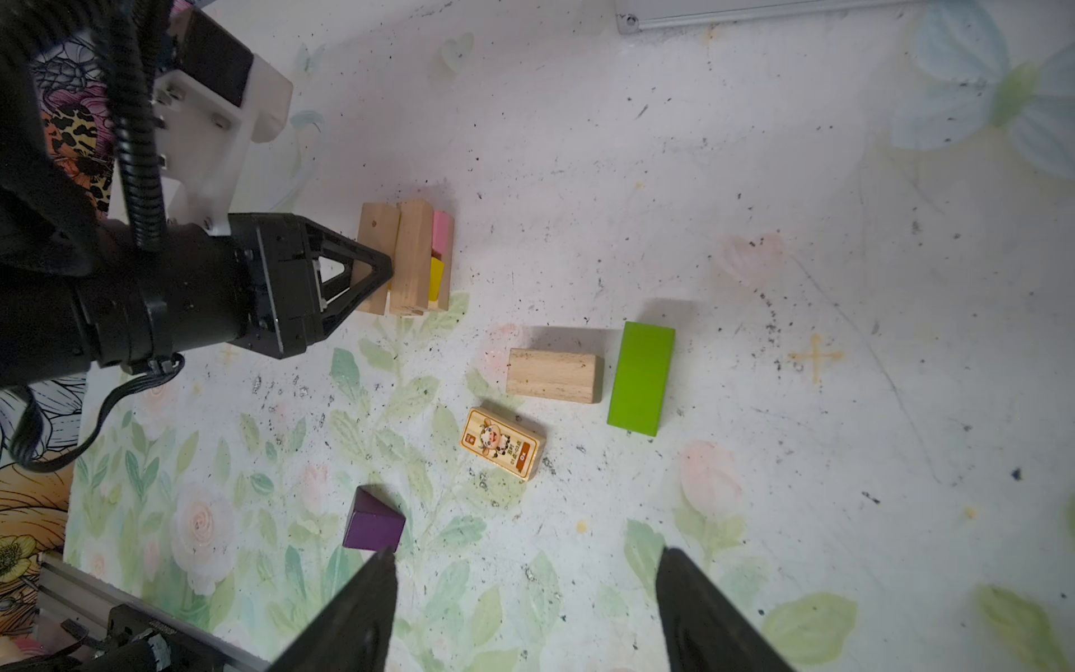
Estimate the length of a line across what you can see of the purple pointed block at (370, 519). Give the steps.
True span: about 4.3 cm
Opposite edges: (350, 514), (404, 527)
Span in the image = sqrt((404 - 350)^2 + (527 - 514)^2) = 56 px
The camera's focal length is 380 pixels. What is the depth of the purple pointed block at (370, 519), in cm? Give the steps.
Distance = focal length * true span / span in the image = 380 * 4.3 / 56 = 29.2 cm
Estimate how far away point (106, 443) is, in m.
0.498
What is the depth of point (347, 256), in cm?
25.2
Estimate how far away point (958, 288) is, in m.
0.196
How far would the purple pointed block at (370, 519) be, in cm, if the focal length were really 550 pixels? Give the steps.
Distance = focal length * true span / span in the image = 550 * 4.3 / 56 = 42.2 cm
